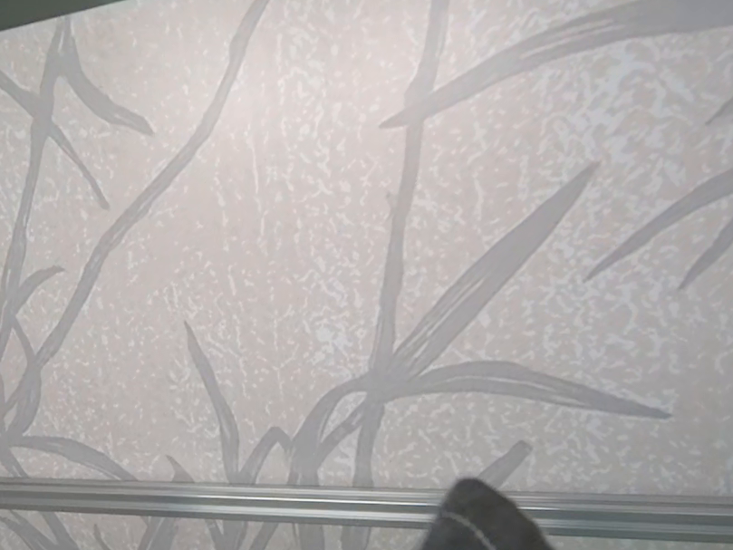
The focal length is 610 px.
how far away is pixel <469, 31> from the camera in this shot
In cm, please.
61.3 cm
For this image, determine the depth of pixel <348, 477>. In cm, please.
72.5 cm
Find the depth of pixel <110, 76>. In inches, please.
26.0 in
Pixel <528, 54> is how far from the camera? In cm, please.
61.5 cm
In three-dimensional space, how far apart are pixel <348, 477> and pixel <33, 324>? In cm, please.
44.3 cm
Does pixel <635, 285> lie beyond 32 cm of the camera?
Yes
